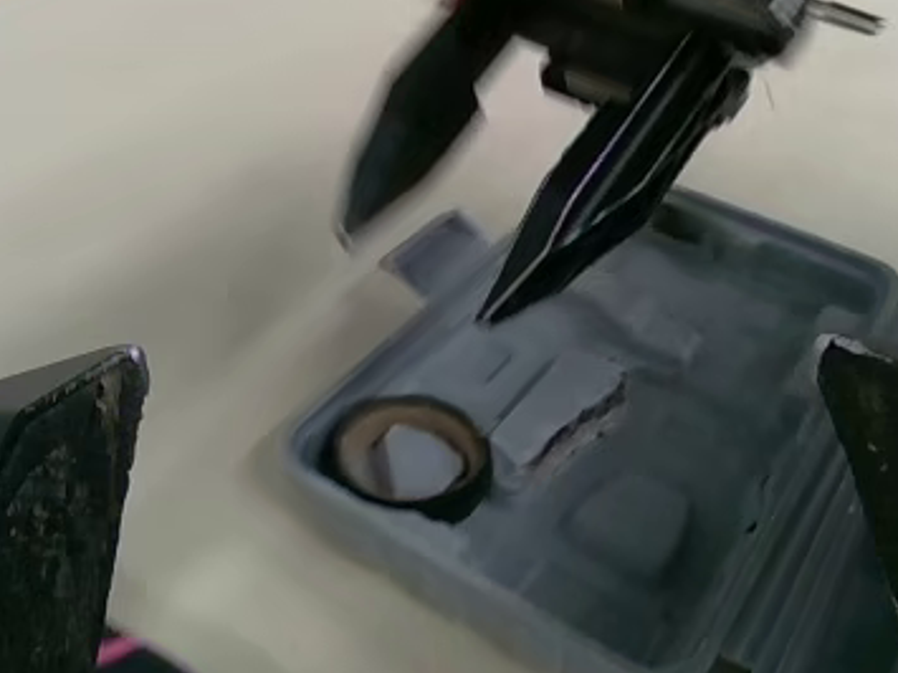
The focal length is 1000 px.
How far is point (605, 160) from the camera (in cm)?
20.7
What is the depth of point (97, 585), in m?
0.088
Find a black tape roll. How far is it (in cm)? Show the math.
Position in the image: (352, 444)
Edge pixels: (332, 433), (492, 473)
Apparent size = sqrt((492 - 332)**2 + (473 - 433)**2) = 165 px
Physical size ~ 4.4 cm
Depth = focal length * physical size / apparent size = 1000 * 4.4 / 165 = 26.7 cm
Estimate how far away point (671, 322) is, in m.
0.320
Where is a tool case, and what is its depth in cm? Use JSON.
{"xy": [689, 540], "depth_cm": 25.0}
